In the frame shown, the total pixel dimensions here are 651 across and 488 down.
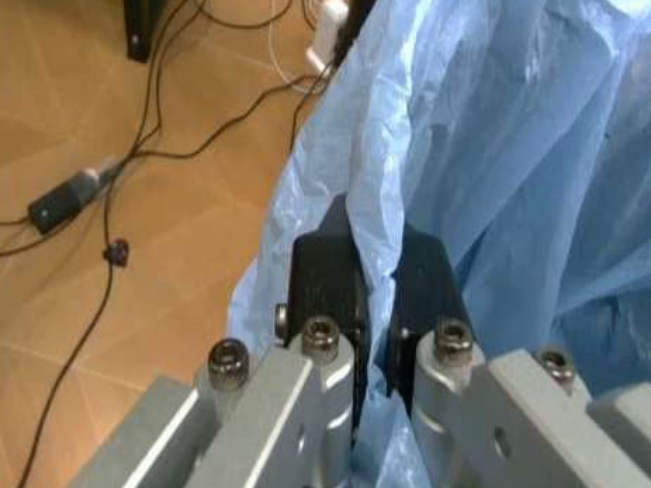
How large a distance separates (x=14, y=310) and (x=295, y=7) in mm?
1042

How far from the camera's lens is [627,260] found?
0.186 m

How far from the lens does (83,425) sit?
840 mm

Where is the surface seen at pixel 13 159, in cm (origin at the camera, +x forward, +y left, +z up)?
(102.1, 70.9, 14.5)

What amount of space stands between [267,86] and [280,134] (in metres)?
0.138

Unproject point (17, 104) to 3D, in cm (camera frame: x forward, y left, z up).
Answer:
(108.0, 74.3, 25.3)

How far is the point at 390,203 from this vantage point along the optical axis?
101mm

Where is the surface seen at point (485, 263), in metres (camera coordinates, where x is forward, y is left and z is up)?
(0.192, -0.068, -0.006)

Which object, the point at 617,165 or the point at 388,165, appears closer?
the point at 388,165

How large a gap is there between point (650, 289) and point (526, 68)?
0.337ft

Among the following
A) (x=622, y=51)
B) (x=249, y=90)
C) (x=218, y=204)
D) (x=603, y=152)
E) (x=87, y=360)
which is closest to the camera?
(x=622, y=51)

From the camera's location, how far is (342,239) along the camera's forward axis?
113 millimetres

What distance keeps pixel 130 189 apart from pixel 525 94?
3.453 feet

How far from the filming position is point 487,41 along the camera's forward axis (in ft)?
0.467

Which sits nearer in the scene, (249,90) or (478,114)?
(478,114)

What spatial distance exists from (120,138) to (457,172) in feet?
3.643

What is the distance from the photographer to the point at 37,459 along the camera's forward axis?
31.51 inches

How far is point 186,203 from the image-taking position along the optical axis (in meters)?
1.083

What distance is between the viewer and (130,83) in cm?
118.9

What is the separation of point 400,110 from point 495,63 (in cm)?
6.0

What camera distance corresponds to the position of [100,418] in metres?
0.851

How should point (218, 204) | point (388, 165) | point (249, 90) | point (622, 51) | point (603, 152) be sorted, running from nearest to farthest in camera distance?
point (388, 165)
point (622, 51)
point (603, 152)
point (218, 204)
point (249, 90)
